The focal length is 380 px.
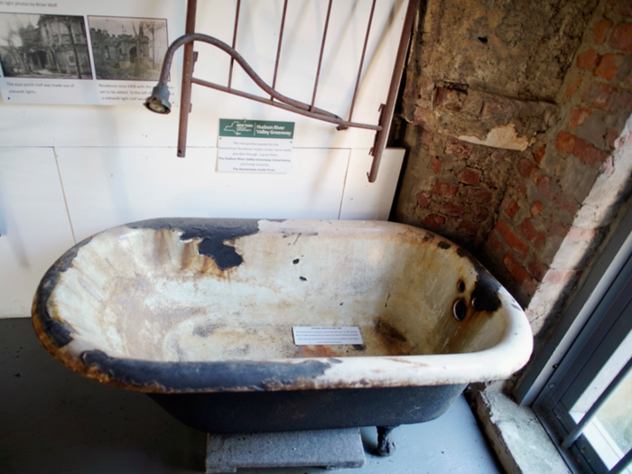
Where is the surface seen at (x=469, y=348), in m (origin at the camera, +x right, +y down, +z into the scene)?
(0.55, 0.40, 1.37)

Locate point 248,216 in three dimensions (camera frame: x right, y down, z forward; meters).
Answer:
(-0.31, -0.10, 1.78)

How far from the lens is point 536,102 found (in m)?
1.38

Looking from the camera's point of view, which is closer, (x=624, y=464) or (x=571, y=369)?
(x=624, y=464)

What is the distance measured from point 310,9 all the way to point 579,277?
4.48ft

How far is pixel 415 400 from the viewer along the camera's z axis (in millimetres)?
1190

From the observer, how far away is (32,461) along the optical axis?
131 cm

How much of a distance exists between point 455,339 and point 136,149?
1453mm

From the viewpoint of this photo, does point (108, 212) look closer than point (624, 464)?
No

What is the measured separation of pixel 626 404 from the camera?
135 cm

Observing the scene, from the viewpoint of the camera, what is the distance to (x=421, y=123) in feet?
5.30

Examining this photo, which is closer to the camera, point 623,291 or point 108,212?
point 623,291

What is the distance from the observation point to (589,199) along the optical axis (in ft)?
3.96

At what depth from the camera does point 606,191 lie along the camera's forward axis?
120 centimetres

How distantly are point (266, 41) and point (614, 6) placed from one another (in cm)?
110

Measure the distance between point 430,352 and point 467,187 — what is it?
0.73 m

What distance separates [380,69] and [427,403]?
1248 mm

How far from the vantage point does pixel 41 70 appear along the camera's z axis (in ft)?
4.35

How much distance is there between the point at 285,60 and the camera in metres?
1.46

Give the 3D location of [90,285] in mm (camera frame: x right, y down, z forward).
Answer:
(-741, 160, 1264)

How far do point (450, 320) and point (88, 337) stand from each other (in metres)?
1.25
